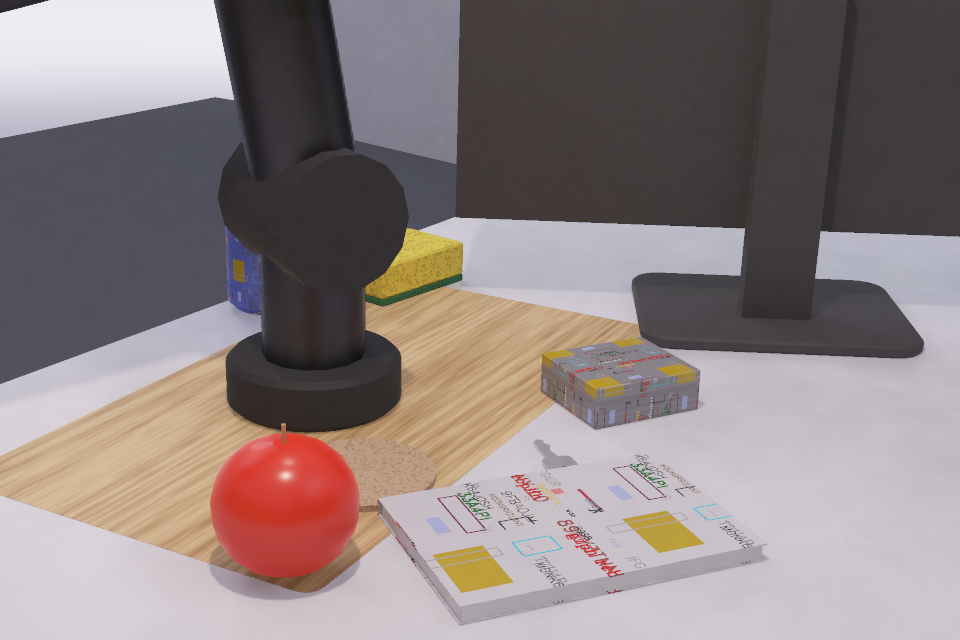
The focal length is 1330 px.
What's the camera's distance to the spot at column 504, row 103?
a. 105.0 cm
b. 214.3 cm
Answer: a.
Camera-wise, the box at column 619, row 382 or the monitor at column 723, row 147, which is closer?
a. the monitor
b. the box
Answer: b.
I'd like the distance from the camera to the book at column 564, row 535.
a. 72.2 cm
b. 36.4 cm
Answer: a.
